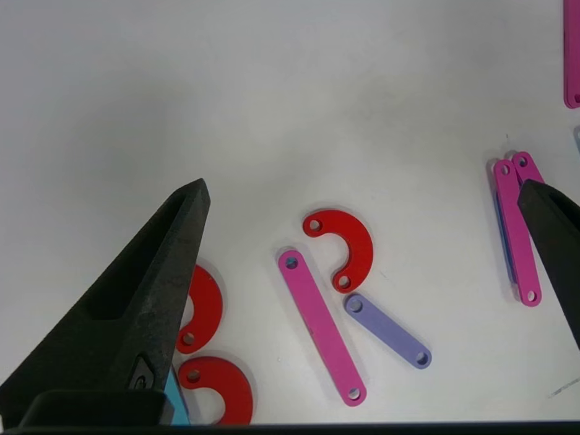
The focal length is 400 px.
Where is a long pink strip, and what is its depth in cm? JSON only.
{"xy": [506, 179], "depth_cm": 34.8}
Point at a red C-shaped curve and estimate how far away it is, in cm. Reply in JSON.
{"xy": [330, 220], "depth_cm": 32.1}
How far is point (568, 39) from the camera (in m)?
0.379
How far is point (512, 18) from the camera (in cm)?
37.5
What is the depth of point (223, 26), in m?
0.321
